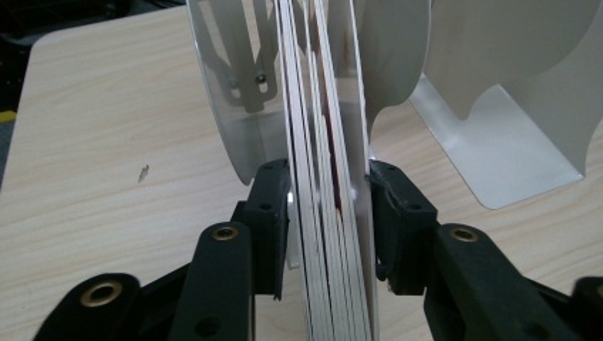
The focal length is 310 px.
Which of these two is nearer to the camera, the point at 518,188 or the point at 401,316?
the point at 401,316

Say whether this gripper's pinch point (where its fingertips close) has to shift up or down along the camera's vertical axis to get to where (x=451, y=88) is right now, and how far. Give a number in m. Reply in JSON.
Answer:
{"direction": "up", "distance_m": 0.069}

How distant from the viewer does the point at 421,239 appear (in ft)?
0.24

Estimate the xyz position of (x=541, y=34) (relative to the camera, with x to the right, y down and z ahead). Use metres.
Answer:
(0.126, -0.070, 0.159)

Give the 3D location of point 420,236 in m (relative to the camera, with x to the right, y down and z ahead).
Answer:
(0.029, 0.016, 0.075)

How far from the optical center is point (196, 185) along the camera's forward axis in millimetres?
237

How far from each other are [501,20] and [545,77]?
0.310 feet

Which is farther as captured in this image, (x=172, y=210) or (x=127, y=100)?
(x=127, y=100)

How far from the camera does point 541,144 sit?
24.6 centimetres

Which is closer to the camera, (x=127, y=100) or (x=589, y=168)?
(x=589, y=168)

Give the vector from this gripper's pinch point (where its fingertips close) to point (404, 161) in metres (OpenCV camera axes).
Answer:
(0.072, -0.014, 0.131)

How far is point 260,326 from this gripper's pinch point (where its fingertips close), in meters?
0.12

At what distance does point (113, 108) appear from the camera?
0.28 meters

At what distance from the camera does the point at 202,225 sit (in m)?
0.22

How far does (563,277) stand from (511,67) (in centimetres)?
13.8

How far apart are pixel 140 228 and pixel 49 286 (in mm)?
64

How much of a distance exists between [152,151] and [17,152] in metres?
0.12

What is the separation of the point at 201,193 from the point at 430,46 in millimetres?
216

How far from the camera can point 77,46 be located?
0.33m

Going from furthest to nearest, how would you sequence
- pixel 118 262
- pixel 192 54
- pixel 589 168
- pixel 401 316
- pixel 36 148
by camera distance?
pixel 192 54
pixel 36 148
pixel 589 168
pixel 118 262
pixel 401 316

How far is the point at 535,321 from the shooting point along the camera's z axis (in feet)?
0.15

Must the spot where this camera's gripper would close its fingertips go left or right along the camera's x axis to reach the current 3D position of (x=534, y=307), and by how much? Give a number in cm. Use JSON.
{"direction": "right", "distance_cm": 2.7}

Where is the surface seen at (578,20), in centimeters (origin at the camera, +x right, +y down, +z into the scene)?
(12.7, -6.8, 14.0)

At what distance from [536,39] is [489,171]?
10.4cm

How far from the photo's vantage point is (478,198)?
0.22 metres

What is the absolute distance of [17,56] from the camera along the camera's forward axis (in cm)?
107.9

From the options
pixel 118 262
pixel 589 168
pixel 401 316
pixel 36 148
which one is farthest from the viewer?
pixel 36 148
